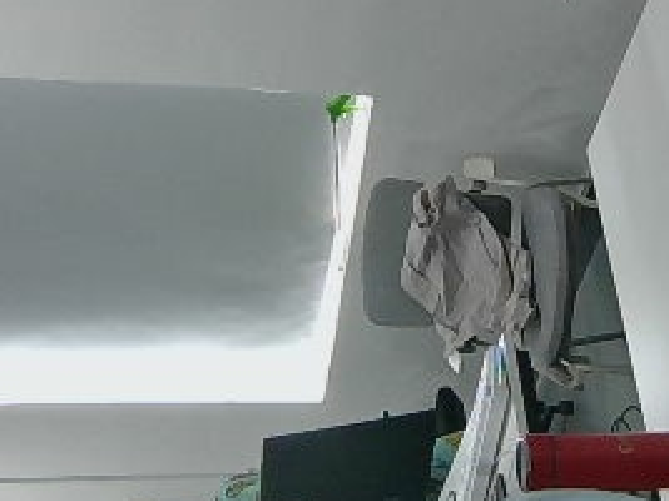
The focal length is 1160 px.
### Camera-to-spot at (565, 457) range? Round it. Spell it out.
four feet

### Camera-to-spot at (612, 447) range? Round it. Spell it out.
four feet

### Camera-to-spot at (582, 474) range? Round it. Spell it out.
four feet

### Camera-to-spot at (635, 154) range? Round it. Spell it out.
five feet

### Camera-to-spot at (502, 319) range? Round it. Spell it out.
eleven feet

### Camera-to-spot at (637, 374) range? Round it. Spell it out.
five feet

### Please estimate how far the spot at (502, 319) lies from the spot at (582, 474). Round it. Spell it out.
seven feet

### Where along the depth axis is the spot at (625, 251), counting from the camera? Round it. Spell it out.
five feet

